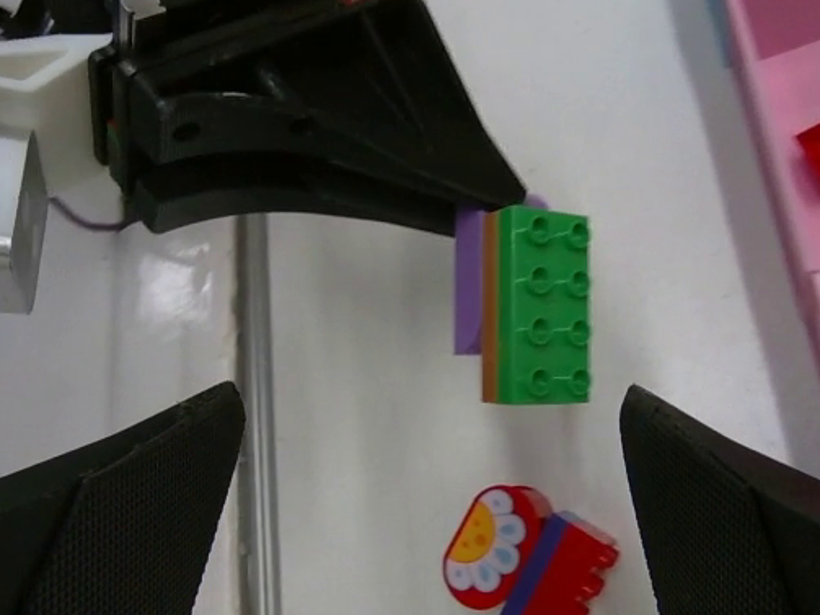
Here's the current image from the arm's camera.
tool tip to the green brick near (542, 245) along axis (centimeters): 6.9
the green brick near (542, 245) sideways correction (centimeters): right by 3.3
